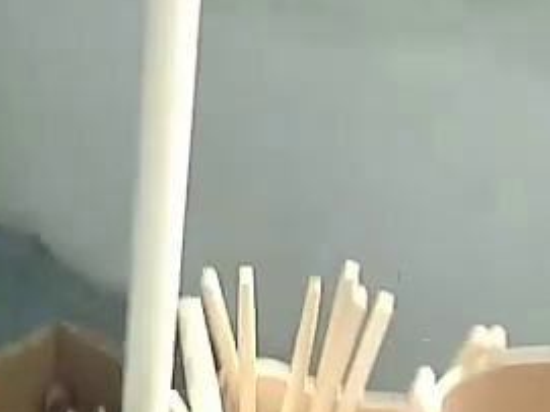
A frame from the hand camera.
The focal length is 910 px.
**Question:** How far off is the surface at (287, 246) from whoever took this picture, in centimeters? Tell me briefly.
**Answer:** Around 56.1 cm.

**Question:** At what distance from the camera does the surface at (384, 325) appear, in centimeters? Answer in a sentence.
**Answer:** The surface at (384, 325) sits about 29.5 cm away.

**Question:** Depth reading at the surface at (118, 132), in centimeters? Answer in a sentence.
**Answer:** I'd estimate 63.3 cm.

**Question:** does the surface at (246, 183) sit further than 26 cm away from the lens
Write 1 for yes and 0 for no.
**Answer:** 1

